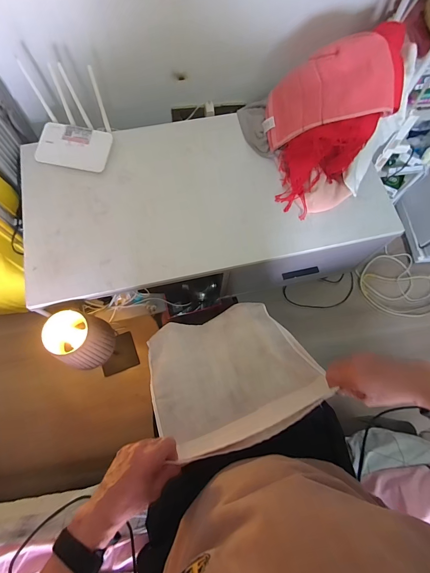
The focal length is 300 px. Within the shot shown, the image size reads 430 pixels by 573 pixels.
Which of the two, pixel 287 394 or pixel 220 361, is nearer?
pixel 287 394

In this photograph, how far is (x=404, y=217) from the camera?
135.5 cm

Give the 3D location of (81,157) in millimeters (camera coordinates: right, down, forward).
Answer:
(-372, -360, 836)

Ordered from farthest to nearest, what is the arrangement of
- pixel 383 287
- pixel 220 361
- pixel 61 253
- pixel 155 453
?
1. pixel 383 287
2. pixel 61 253
3. pixel 220 361
4. pixel 155 453

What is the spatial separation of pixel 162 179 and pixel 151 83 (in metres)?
0.362

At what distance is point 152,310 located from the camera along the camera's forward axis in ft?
3.301

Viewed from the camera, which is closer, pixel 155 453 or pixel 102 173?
pixel 155 453

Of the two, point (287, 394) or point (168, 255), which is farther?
point (168, 255)

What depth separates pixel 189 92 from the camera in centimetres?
99.9

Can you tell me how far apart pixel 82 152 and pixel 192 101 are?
424 mm

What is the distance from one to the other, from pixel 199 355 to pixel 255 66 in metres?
0.919

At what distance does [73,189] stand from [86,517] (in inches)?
29.48

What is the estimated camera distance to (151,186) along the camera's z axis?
2.805ft

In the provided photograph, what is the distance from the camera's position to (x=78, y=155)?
83.7 centimetres

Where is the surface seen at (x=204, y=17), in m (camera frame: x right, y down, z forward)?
(-0.029, -0.786, 0.875)

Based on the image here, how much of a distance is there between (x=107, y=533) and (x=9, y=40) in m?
1.102

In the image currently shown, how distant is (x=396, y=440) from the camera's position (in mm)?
629

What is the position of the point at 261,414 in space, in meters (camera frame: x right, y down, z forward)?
(0.083, 0.229, 0.536)

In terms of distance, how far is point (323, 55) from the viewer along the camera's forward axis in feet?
2.284

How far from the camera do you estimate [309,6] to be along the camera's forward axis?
2.747 feet

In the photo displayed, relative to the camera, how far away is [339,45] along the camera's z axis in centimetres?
67.9

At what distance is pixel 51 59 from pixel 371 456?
1264mm

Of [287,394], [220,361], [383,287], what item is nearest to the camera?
[287,394]
